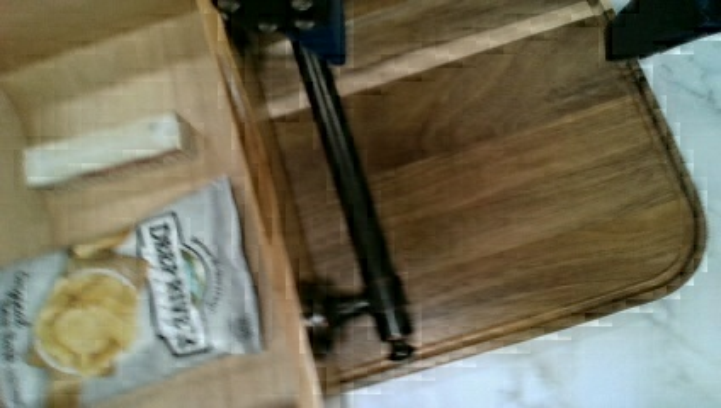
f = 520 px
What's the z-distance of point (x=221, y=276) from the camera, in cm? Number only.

36

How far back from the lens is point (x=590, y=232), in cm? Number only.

39

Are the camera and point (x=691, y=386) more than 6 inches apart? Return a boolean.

True

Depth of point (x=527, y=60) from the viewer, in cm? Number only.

42

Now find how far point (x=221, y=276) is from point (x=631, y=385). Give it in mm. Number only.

298

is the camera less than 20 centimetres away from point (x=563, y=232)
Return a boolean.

False

